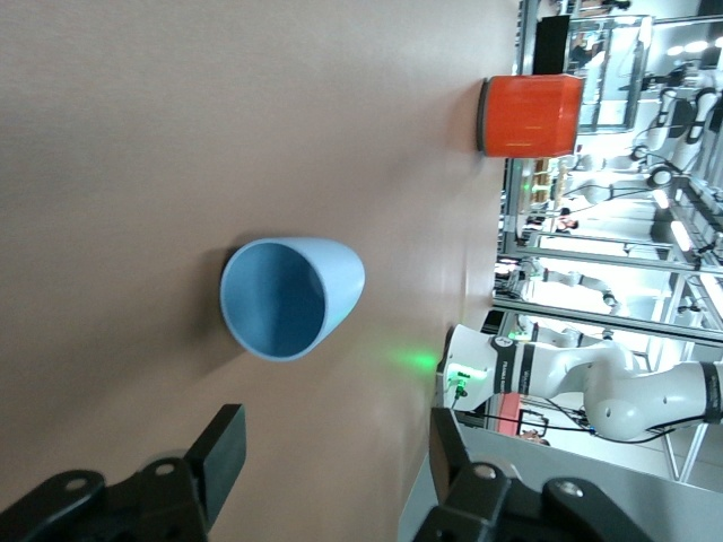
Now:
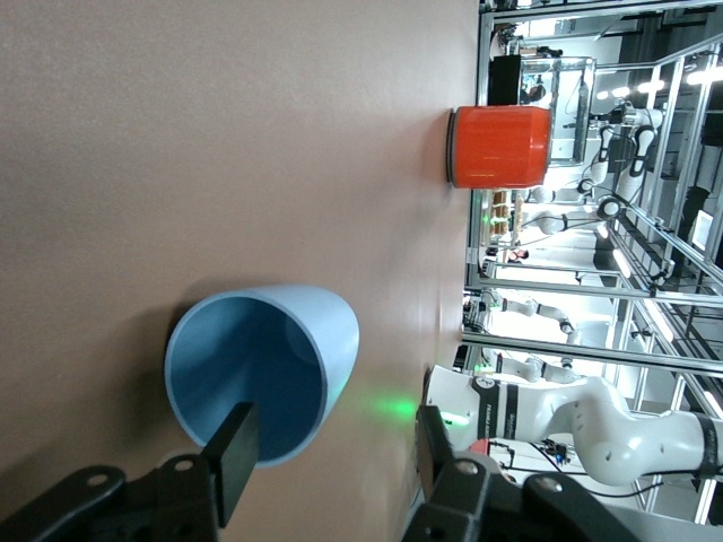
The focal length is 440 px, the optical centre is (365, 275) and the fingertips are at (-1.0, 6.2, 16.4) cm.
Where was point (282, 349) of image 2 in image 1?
[304, 286]
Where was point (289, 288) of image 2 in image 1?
[310, 239]
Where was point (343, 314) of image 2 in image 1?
[353, 264]
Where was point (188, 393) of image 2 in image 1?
[236, 312]
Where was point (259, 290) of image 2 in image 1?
[286, 239]
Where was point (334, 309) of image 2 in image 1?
[345, 260]
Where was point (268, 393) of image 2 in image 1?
[294, 319]
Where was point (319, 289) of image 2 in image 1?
[335, 243]
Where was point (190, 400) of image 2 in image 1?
[238, 317]
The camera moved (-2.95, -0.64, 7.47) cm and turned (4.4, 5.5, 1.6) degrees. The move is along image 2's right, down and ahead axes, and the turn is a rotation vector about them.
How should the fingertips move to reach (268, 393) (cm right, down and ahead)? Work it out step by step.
In image 1: (294, 319)
Lens distortion: small
With the camera's turn undone = (294, 319) rotated by (-4.4, -5.5, -1.6) degrees = (251, 357)
Shift in y = 357 − 393 = -36 px
Pixels from centre = 357 − 275 = 82 px
Depth = (focal length × move down − pixels from centre × move ahead) / shift = (440 × (-0.64) − 82 × 7.47) / (-36) = (-281.6 − 612.54) / (-36) = -894.14 / (-36) = 24.8 cm
Right of the camera = (x − centre x) × depth / focal length = (268 − 365) × 24.8 / 440 = -5.5 cm
Down from the camera = (y − centre y) × depth / focal length = (393 − 275) × 24.8 / 440 = 6.7 cm
From the fingertips = (right, down, depth) − fingertips = (-5.5, 6.7, 24.8) − (-1.0, 6.2, 16.4) = (-4.5, 0.5, 8.4) cm
Between the fingers? no
